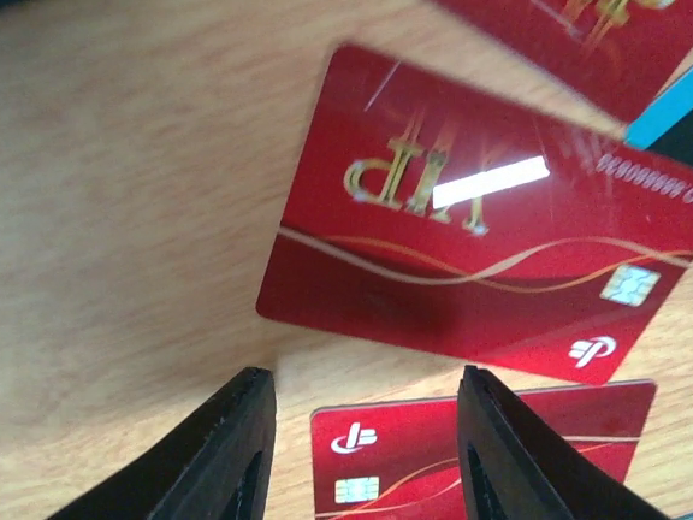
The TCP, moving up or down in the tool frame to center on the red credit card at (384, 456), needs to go 3 centimetres down.
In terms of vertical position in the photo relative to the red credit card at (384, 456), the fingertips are further up.
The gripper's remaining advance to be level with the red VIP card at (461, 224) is 1 centimetre.
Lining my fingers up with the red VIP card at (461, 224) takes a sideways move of 2 centimetres to the right.
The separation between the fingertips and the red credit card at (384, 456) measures 3 centimetres.
